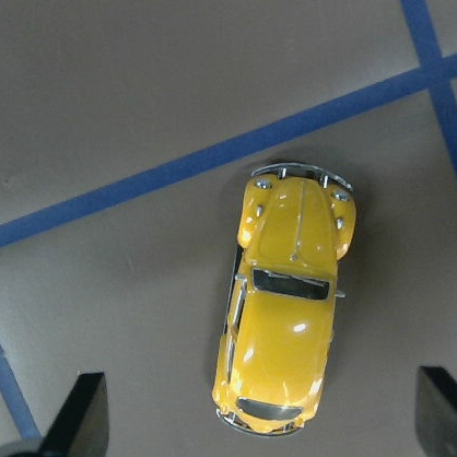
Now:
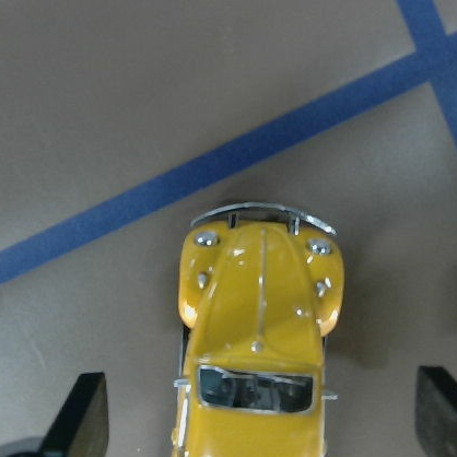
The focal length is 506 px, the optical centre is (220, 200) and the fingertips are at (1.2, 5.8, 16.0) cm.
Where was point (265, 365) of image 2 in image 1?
[298, 270]
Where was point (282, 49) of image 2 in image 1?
[325, 57]
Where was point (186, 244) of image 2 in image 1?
[248, 186]
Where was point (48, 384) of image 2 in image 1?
[134, 284]
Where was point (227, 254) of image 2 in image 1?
[277, 196]
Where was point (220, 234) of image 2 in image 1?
[272, 182]
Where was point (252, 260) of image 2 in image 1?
[293, 201]
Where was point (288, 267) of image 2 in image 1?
[318, 208]
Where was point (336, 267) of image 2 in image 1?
[350, 211]
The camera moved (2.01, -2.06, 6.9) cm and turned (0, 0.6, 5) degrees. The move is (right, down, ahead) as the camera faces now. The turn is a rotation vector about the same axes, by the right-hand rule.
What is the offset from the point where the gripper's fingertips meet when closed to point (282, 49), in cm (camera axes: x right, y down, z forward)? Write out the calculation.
In image 1: (325, 57)
Lens distortion: small
Without the rotation = (325, 57) rotated by (0, -0.6, -5) degrees = (307, 49)
Disparity in x = 307 - 282 = 25 px
Pixels from centre = 307 - 220 = 87 px
Depth = (focal length · move right - pixels from centre · move ahead) / disparity = (506 · 2.01 - 87 · 6.9) / 25 = (1017.06 - 600.3) / 25 = 416.76 / 25 = 16.7 cm
Right of the camera = (x - centre x) · depth / focal length = (282 - 220) · 16.7 / 506 = 2.0 cm
Down from the camera = (y - centre y) · depth / focal length = (49 - 200) · 16.7 / 506 = -5.0 cm
Offset = (right, down, depth) - fingertips = (2.0, -5.0, 16.7) - (1.2, 5.8, 16.0) = (0.8, -10.8, 0.7) cm
Between the fingers? no
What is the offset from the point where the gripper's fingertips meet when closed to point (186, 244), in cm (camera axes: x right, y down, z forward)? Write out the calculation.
In image 1: (248, 186)
Lens distortion: small
Without the rotation = (248, 186) rotated by (0, -0.6, -5) degrees = (241, 184)
Disparity in y = 184 - 244 = -60 px
Pixels from centre = 184 - 200 = -16 px
Depth = (focal length · move down - pixels from centre · move ahead) / disparity = (506 · (-2.06) - (-16) · 6.9) / (-60) = (-1042.36 - (-110.4)) / (-60) = -931.96 / (-60) = 15.5 cm
Right of the camera = (x - centre x) · depth / focal length = (186 - 220) · 15.5 / 506 = -1.0 cm
Down from the camera = (y - centre y) · depth / focal length = (244 - 200) · 15.5 / 506 = 1.3 cm
Offset = (right, down, depth) - fingertips = (-1.0, 1.3, 15.5) - (1.2, 5.8, 16.0) = (-2.2, -4.5, -0.5) cm
Between the fingers? no
